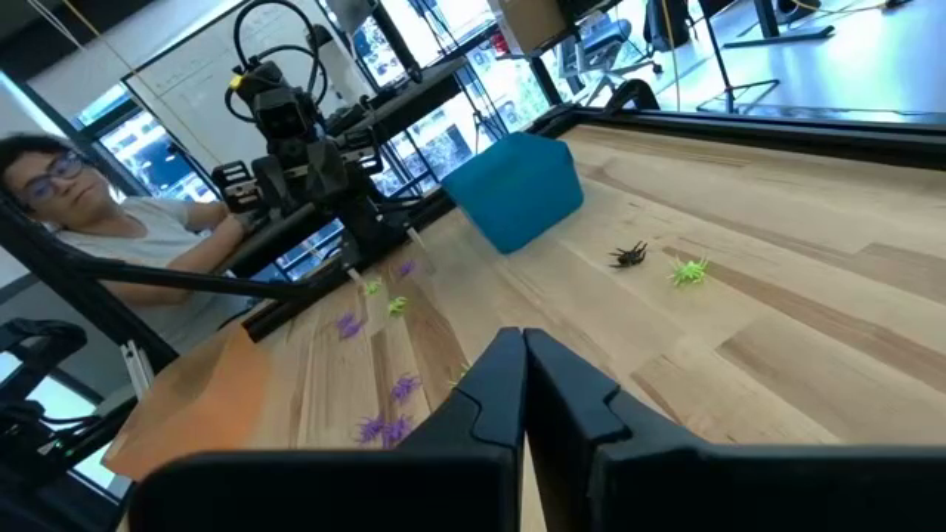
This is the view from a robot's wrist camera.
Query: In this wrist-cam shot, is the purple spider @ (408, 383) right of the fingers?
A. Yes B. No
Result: B
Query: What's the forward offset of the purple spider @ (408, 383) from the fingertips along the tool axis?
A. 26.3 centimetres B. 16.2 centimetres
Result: A
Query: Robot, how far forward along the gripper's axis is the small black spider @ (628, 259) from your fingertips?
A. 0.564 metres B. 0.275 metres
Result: B
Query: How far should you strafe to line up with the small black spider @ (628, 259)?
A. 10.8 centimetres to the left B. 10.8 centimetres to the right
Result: B
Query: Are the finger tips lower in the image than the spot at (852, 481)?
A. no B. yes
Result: A
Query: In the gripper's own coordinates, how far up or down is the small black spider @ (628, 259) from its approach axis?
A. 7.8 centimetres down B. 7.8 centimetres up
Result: A
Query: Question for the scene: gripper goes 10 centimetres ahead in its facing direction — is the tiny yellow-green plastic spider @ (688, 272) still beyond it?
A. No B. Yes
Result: B
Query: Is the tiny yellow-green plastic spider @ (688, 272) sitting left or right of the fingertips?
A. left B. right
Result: B
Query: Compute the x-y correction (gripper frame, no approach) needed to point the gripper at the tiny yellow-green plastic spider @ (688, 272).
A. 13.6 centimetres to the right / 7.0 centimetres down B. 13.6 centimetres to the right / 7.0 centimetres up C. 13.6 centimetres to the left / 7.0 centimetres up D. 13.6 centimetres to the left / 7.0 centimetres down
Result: A
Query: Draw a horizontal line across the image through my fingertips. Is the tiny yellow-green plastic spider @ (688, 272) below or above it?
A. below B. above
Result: B
